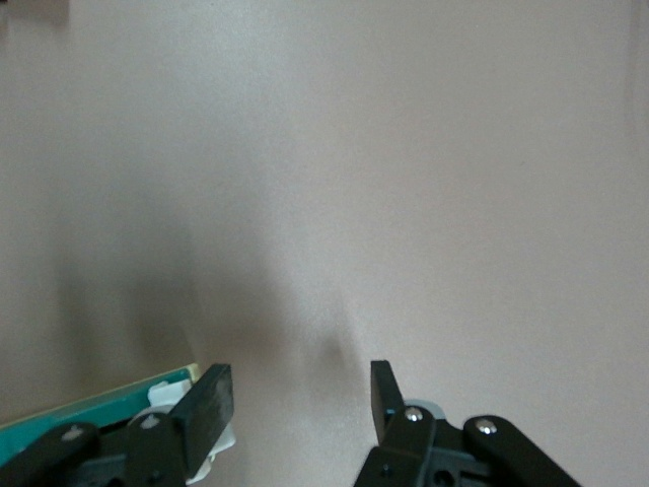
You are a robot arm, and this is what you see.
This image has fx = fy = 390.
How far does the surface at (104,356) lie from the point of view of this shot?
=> 19cm.
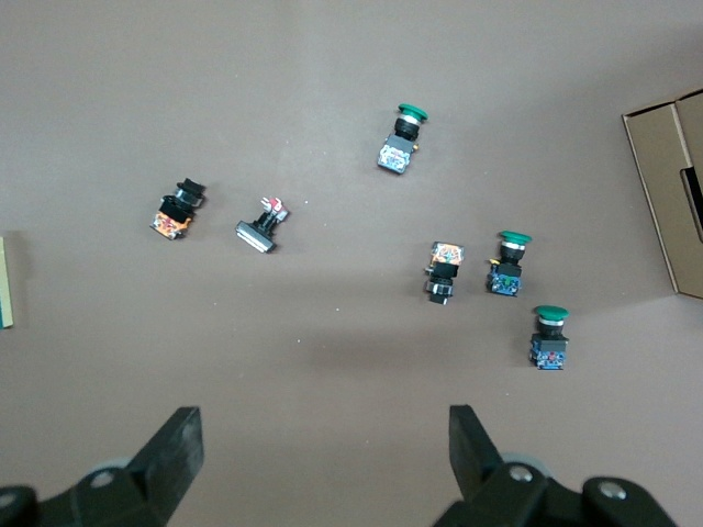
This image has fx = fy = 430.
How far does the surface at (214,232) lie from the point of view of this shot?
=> 55cm.
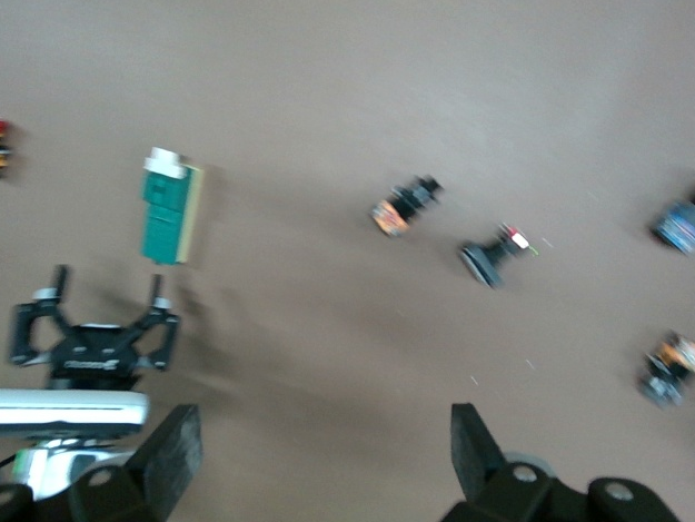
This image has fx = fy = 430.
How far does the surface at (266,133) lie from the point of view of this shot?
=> 50cm.
